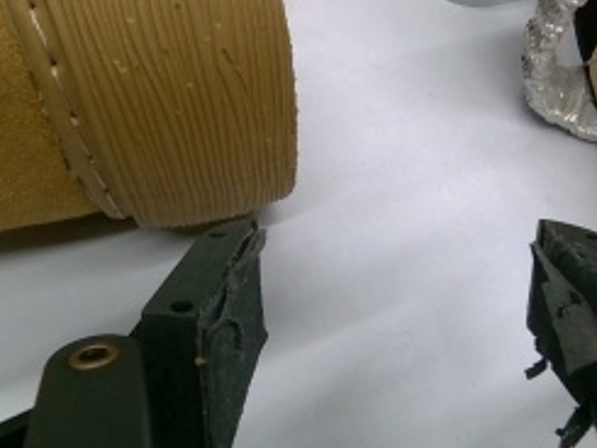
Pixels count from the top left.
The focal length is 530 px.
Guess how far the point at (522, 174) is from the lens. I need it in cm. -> I'd estimate 17.1 centimetres.
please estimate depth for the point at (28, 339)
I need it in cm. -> It's about 13.6 centimetres away.
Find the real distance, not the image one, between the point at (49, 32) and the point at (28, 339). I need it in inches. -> About 3.1 inches.
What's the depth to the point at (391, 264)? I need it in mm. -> Maybe 150 millimetres.
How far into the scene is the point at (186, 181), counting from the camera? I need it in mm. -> About 111 millimetres.
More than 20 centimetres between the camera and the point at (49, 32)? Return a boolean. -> False
